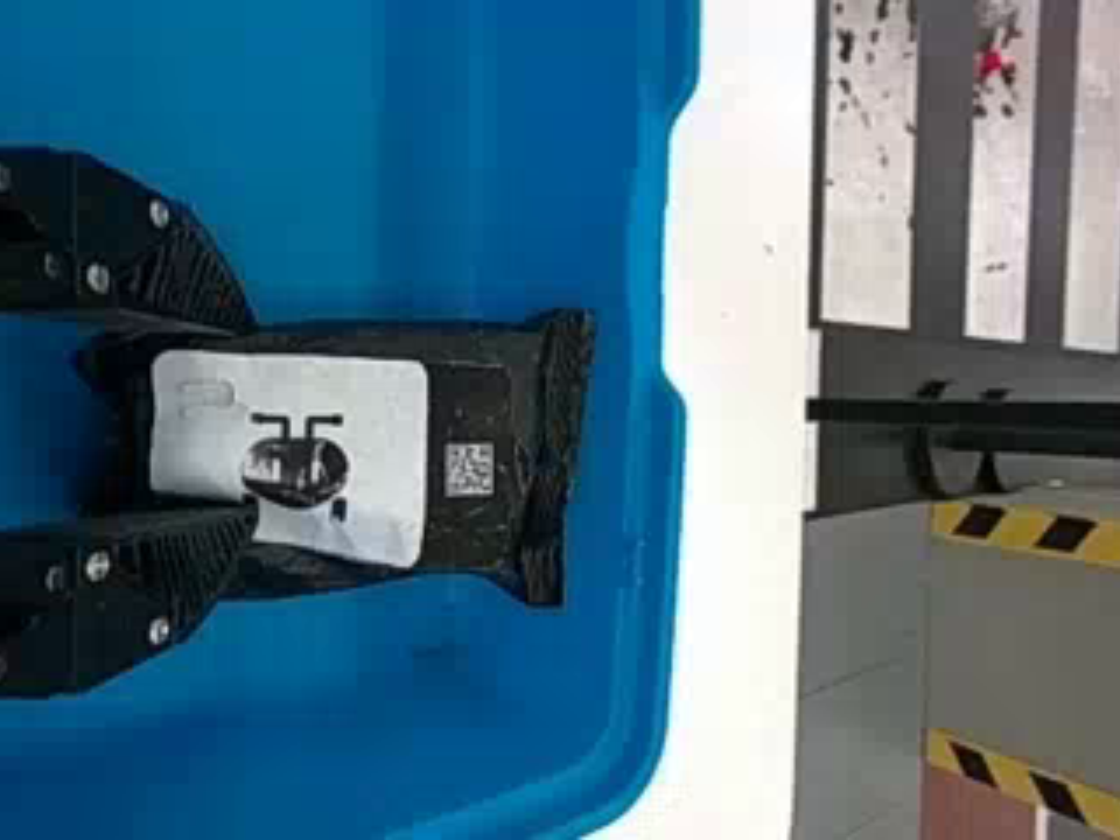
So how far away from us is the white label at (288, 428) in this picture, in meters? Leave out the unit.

0.183

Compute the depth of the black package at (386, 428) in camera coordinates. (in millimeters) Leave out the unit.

190

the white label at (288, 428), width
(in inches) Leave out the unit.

1.8

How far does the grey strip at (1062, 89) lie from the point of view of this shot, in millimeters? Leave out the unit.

2429

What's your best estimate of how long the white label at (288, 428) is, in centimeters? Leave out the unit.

6.5

